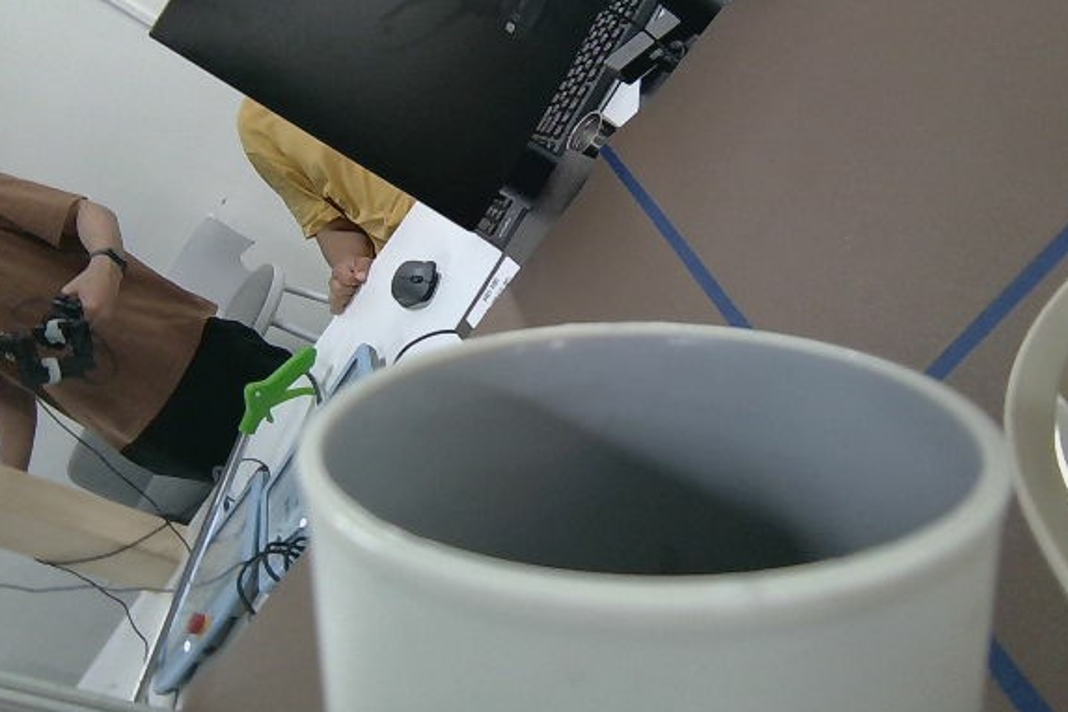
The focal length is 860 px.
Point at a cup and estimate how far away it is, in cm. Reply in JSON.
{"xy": [643, 524], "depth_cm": 14.7}
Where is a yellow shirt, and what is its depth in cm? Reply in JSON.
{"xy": [314, 178], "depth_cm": 171.1}
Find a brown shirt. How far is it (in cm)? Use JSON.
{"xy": [15, 245], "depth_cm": 180.5}
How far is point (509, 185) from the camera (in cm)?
93.7
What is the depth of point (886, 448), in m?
0.123
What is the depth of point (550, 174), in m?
0.934
